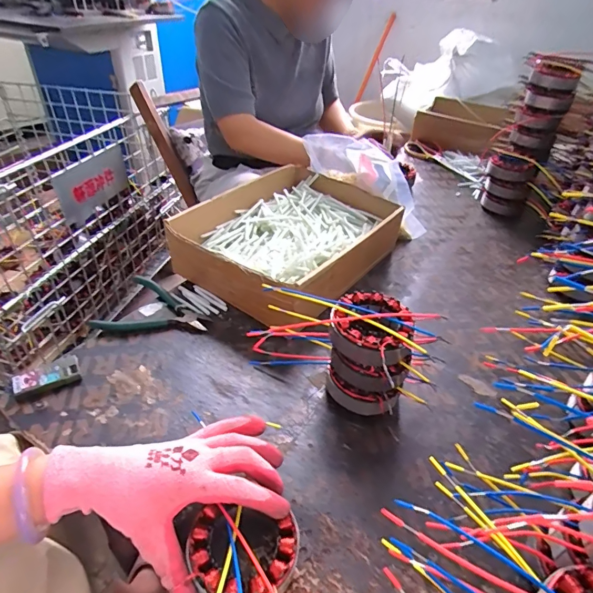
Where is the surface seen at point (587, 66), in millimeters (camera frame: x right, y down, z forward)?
(595, -470, 847)

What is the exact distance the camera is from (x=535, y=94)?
807mm

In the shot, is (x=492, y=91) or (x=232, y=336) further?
(x=492, y=91)

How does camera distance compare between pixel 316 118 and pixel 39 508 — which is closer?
pixel 39 508

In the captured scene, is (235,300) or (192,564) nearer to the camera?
(192,564)

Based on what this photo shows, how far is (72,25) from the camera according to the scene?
1380 mm

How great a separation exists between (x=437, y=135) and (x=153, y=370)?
1.019 metres

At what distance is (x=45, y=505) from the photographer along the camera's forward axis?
0.307 metres

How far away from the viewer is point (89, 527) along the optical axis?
1.521 feet

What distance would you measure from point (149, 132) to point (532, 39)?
1525mm

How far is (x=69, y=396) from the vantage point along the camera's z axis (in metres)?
0.464

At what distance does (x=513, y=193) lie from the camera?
2.740 ft

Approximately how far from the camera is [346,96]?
2005 mm

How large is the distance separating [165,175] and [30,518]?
46.41 inches

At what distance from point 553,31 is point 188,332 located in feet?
6.174

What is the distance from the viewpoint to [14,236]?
141.9 centimetres

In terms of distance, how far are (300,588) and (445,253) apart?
585 mm

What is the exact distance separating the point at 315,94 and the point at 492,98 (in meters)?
0.689

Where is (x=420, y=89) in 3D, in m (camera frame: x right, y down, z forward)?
(0.395, -0.662, 1.322)

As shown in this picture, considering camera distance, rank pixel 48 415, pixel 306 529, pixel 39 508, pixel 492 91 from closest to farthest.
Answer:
pixel 39 508
pixel 306 529
pixel 48 415
pixel 492 91

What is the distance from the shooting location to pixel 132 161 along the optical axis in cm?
125.6

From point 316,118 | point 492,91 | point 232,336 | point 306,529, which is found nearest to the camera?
point 306,529

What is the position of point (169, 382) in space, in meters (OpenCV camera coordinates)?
(-0.151, 0.103, 0.494)
